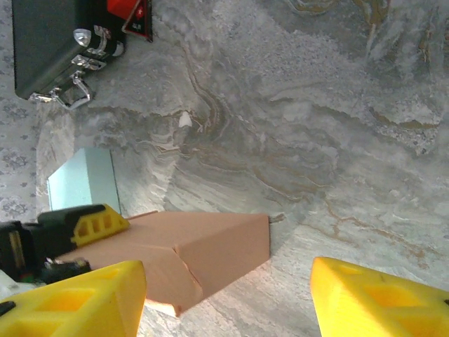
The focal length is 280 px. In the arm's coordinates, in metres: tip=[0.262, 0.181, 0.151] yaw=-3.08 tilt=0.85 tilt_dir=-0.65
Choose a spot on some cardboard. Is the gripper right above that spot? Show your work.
Cardboard: at (192, 254)
Spot straight below the gripper: (351, 225)
Offset right in the picture: about -0.063 m
Offset up in the picture: about -0.010 m
Picture right, in the arm's axes = (cos(yaw), sin(yaw)) = (cos(-3.08), sin(-3.08)) = (-0.998, -0.062)
Picture up, in the arm's axes = (-sin(yaw), cos(yaw)) = (0.062, -0.998)
Move = offset right * picture right + offset up * picture up = -0.063 * (-0.998, -0.062) + (-0.010) * (0.062, -0.998) = (0.062, 0.014) m
Goal = tip + move = (0.262, 0.181) + (0.062, 0.014) = (0.324, 0.195) m
Length of the move = sqrt(0.062^2 + 0.014^2) = 0.064 m
Lined up (within 0.02 m)? 0.064 >= 0.02, so no
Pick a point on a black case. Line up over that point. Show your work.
Black case: at (66, 38)
Spot straight below the gripper: (351, 225)
Offset right in the picture: about -0.320 m
Offset up in the picture: about 0.229 m
Picture right, in the arm's axes = (cos(yaw), sin(yaw)) = (cos(-3.08), sin(-3.08)) = (-0.998, -0.062)
Picture up, in the arm's axes = (-sin(yaw), cos(yaw)) = (0.062, -0.998)
Move = offset right * picture right + offset up * picture up = -0.320 * (-0.998, -0.062) + 0.229 * (0.062, -0.998) = (0.334, -0.209) m
Goal = tip + move = (0.262, 0.181) + (0.334, -0.209) = (0.596, -0.028) m
Length of the move = sqrt(0.334^2 + (-0.209)^2) = 0.394 m
Lined up already (within 0.02 m)? 0.394 >= 0.02, so no
